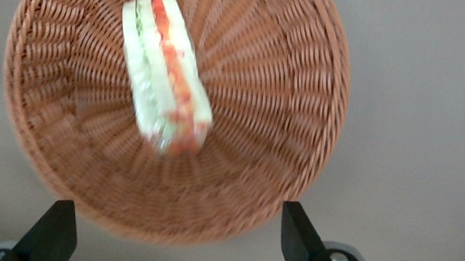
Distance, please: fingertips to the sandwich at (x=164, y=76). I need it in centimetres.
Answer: 11.0
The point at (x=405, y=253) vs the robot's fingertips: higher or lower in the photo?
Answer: lower
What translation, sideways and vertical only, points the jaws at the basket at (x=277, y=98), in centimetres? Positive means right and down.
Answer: (8.1, -1.8)
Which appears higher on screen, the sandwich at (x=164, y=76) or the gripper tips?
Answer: the sandwich at (x=164, y=76)
